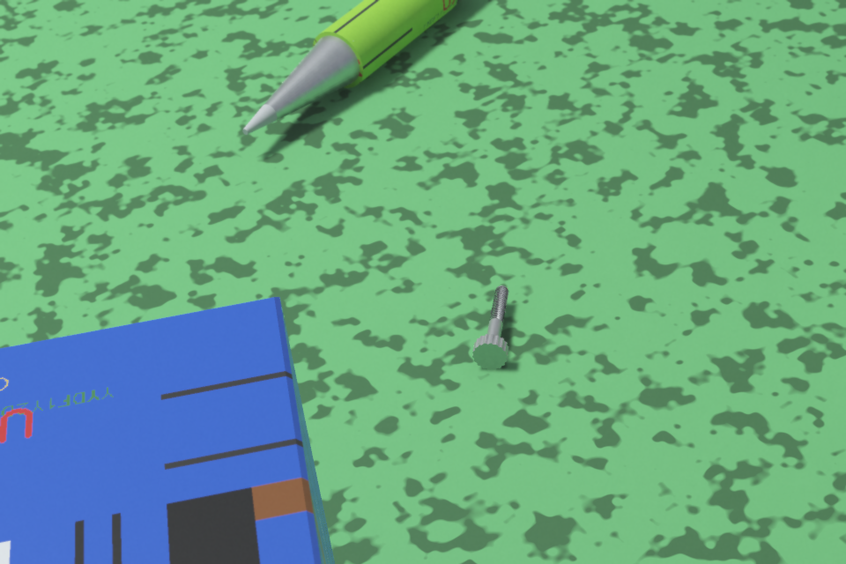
Pixel (583, 239) or pixel (107, 448), farther from camera? Answer in JSON.
Answer:
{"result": "pixel (583, 239)"}
the camera and the bolt at pixel (492, 342) less than 20 inches apart? Answer in JSON.
Answer:
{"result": true}
Which one is closer to the lens, pixel (264, 43) or pixel (4, 241), in this image? Answer in JSON.
Answer:
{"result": "pixel (4, 241)"}
Can you measure pixel (14, 225) to the bolt at pixel (492, 342) (inches)? Answer in JSON.
Answer:
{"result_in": 5.3}
Report the depth value at pixel (783, 371). (in inches) Answer in JSON.
Answer:
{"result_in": 12.4}
Estimate how far from the lens pixel (14, 225) is. (in inches) Answer in JSON.
Answer:
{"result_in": 15.2}
Give the depth of pixel (790, 217) relative to the camera. (in inches) Answer in JSON.
Answer:
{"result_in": 13.9}
Pixel (583, 239) to pixel (783, 371), how far (inches)? Answer in JSON.
Answer:
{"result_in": 2.4}
